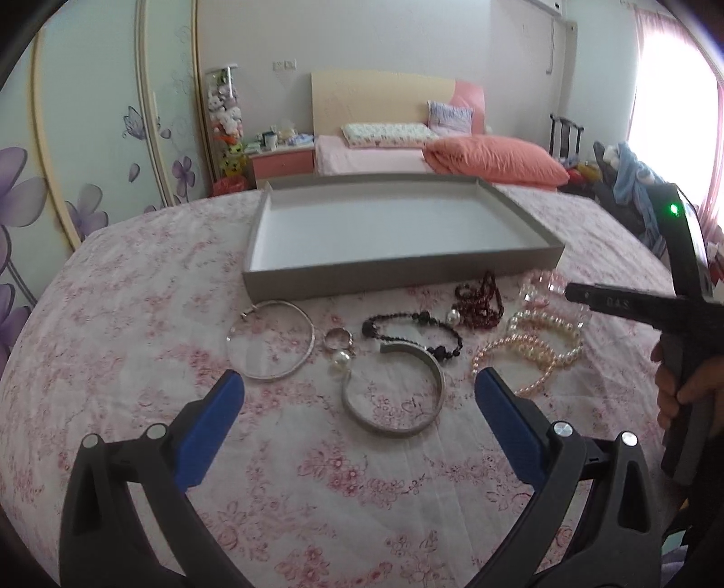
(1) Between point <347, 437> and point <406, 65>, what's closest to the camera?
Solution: point <347, 437>
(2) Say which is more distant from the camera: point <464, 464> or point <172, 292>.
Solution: point <172, 292>
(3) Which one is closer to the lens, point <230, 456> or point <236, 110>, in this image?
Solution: point <230, 456>
